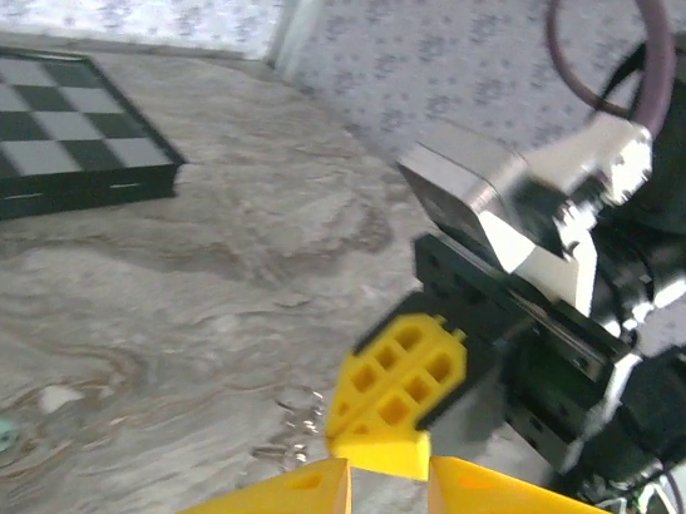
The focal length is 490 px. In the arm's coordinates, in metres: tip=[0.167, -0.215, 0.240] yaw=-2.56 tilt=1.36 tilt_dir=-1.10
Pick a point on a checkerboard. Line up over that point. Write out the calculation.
Checkerboard: pixel (62, 141)
Going straight down, the gripper lands: below the picture
Error right in the picture ≈ -0.208 m
Error up in the picture ≈ 0.339 m
Picture right, in the arm's axes = (cos(yaw), sin(yaw)) = (cos(-2.56), sin(-2.56)) = (-0.836, -0.549)
Picture up, in the arm's axes = (-sin(yaw), cos(yaw)) = (0.549, -0.836)
Move = error right * picture right + error up * picture up = -0.208 * (-0.836, -0.549) + 0.339 * (0.549, -0.836) = (0.360, -0.169) m
New position = tip + move = (0.167, -0.215) + (0.360, -0.169) = (0.527, -0.384) m
Length of the move = sqrt(0.360^2 + (-0.169)^2) = 0.398 m
Lined up before moving (within 0.02 m)? 0.398 >= 0.02, so no
